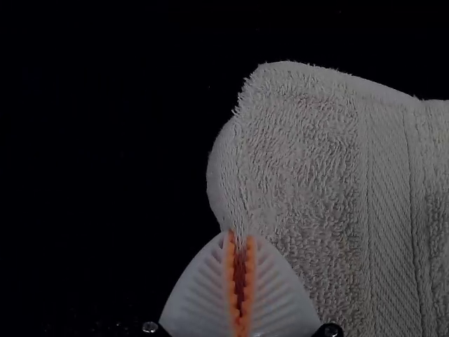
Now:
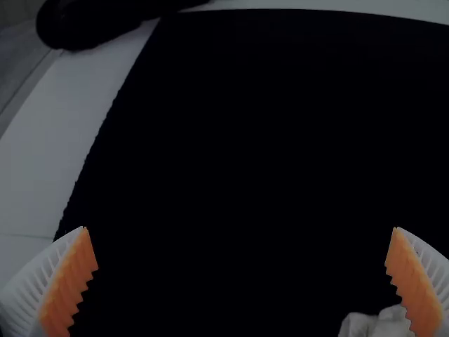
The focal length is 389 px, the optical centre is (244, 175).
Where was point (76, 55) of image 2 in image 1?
out of view
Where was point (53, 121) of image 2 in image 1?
out of view
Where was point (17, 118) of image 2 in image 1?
out of view
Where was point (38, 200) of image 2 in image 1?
out of view
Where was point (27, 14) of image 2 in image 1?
out of view
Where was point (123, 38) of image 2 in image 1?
out of view
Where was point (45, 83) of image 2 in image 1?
out of view
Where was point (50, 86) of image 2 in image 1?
out of view
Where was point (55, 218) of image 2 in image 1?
out of view
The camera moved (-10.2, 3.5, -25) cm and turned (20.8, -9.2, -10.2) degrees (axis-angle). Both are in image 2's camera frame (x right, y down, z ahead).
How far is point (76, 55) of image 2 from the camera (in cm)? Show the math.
Same point in image 1: out of view, so can't triangulate
Estimated depth ≈ 67.0 cm
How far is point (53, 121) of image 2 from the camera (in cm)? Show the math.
Same point in image 1: out of view, so can't triangulate
Estimated depth ≈ 51.4 cm
